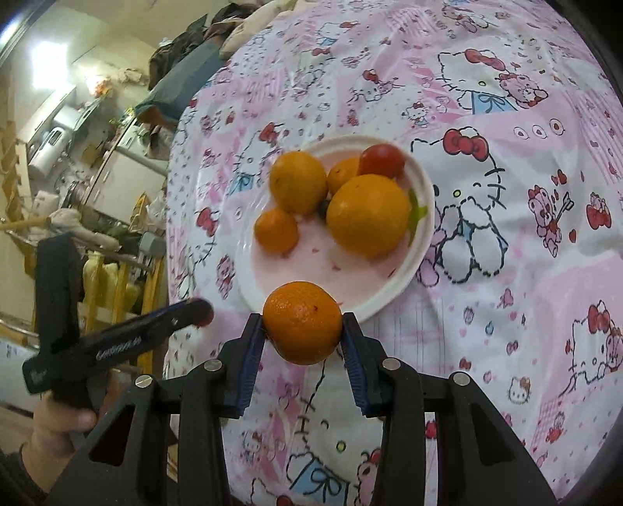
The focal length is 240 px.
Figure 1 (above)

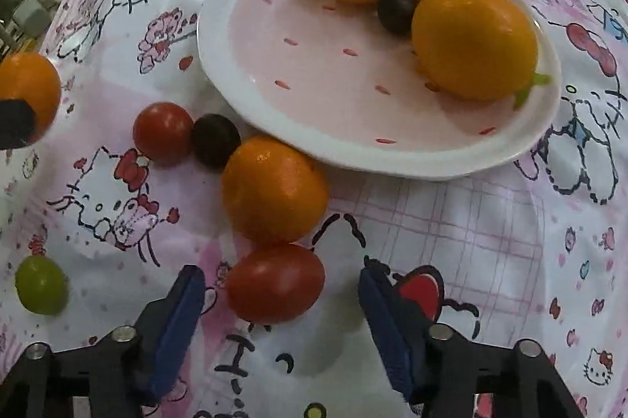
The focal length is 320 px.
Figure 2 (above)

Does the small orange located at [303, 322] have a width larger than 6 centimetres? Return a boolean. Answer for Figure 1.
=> false
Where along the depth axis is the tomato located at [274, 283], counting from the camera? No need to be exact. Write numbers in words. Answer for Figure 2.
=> eleven centimetres
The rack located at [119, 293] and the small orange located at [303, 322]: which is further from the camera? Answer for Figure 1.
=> the rack
